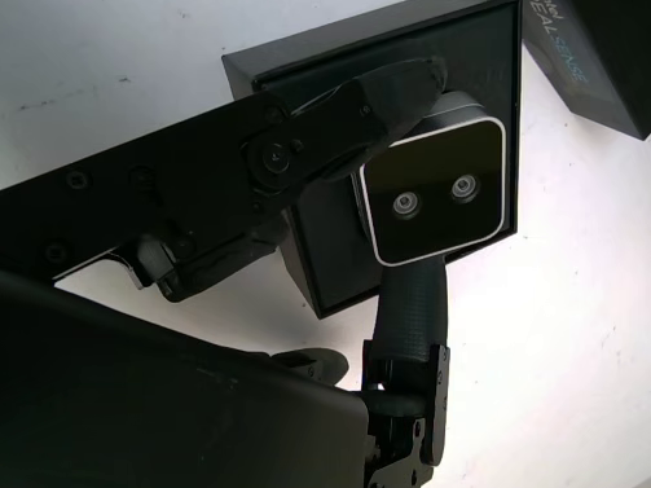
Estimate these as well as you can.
Q1. is the point at (174, 30) more distant from the lens than the point at (597, 329)
A1. no

Q2. Depth estimate for the point at (250, 45), please. [metres]
A2. 0.164

Q3. Distance from camera to the point at (143, 57): does it exceed 0.06 metres?
A3. yes

Q4. What's the additional depth of the point at (463, 277) compared with the point at (199, 82) in metres?
A4. 0.097

Q5. If I'm looking through this camera, how far away is the point at (293, 11) in metres?
A5. 0.164

